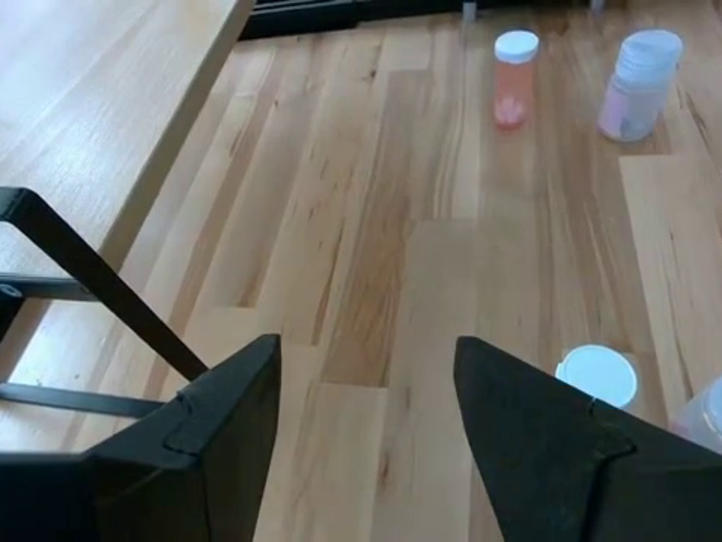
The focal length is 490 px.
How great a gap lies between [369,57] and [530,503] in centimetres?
43.4

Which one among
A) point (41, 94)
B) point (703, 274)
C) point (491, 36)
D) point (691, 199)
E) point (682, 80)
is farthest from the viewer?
point (491, 36)

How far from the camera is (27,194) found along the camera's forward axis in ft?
0.396

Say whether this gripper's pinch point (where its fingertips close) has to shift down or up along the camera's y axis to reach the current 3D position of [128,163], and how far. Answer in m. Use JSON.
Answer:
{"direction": "up", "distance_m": 0.059}

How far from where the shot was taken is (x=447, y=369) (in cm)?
26.0

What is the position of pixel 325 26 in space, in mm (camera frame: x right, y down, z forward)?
(-36, -244, 484)

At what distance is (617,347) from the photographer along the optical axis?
0.832 ft

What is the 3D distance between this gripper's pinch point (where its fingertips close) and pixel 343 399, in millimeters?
158

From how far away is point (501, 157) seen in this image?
34.4 cm

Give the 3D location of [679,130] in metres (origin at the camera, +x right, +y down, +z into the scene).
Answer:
(0.209, -0.092, 0.331)

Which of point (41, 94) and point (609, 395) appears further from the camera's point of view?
point (41, 94)

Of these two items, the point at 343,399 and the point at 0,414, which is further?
the point at 0,414

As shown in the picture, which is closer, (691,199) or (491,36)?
(691,199)

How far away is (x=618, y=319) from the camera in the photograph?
0.262 m

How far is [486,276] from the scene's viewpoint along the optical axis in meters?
0.290

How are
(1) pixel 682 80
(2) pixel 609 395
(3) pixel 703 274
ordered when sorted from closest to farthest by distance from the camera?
(2) pixel 609 395 → (3) pixel 703 274 → (1) pixel 682 80

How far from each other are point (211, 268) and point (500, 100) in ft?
0.768

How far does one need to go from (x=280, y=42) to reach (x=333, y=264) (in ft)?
0.964

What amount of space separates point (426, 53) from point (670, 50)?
19.9 centimetres

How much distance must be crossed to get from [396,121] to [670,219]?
0.198 m

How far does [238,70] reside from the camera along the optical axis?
47.4cm

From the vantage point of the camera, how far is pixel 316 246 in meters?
0.325

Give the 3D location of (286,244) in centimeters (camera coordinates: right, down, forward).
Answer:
(-5.1, -1.8, 33.0)

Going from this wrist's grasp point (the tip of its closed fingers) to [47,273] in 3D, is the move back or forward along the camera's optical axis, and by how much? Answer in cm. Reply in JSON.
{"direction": "forward", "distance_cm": 3.6}

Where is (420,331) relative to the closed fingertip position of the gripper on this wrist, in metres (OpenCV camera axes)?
(0.029, 0.014, 0.166)

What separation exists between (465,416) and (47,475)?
0.081 metres

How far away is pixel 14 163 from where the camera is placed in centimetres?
18.6
